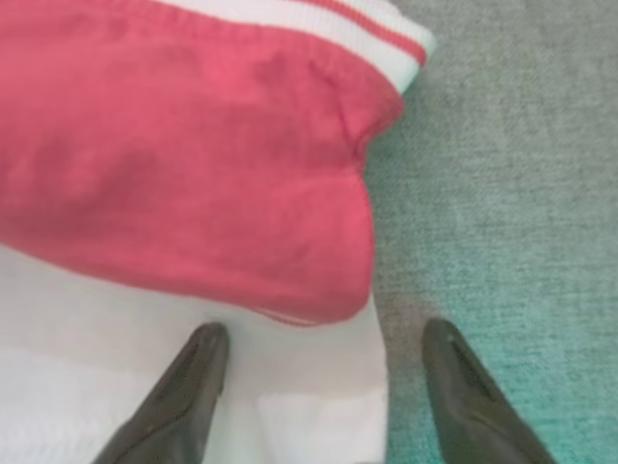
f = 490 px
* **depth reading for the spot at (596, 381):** 3.8 inches
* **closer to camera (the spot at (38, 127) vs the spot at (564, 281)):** the spot at (38, 127)
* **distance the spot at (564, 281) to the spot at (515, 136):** 1.3 inches
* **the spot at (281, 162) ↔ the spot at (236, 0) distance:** 1.5 inches
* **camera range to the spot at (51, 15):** 3.7 inches
